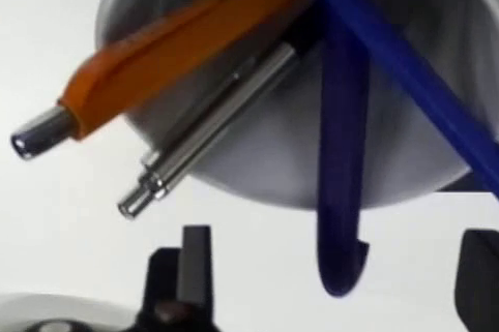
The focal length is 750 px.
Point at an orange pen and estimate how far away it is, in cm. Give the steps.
Pixel: (138, 65)
Edge pixels: (139, 31), (170, 84)
Size in pixels = sqrt((170 - 139)^2 + (84 - 31)^2) = 61 px
True size: about 1.3 cm
Depth = focal length * true size / size in pixels = 750 * 1.3 / 61 = 16.0 cm
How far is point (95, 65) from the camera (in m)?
0.153
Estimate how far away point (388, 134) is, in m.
0.181
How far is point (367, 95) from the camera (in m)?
0.175
